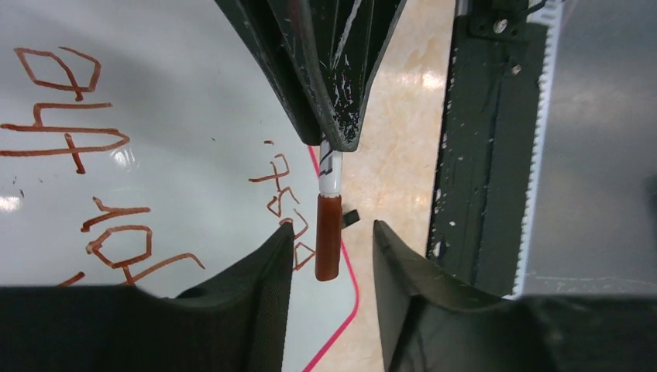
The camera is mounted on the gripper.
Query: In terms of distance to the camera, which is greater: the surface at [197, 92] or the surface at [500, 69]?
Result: The surface at [500, 69].
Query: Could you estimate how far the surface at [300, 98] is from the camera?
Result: 13.1 centimeters.
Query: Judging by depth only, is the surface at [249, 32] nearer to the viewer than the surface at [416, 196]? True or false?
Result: True.
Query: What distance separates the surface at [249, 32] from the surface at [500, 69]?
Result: 37.0 centimeters.
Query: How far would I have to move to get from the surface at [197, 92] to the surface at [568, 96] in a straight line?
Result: 42.5 centimeters.
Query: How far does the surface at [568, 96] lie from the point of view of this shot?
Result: 40.9 centimeters.
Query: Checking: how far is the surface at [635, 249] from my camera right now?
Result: 43.7 centimeters.
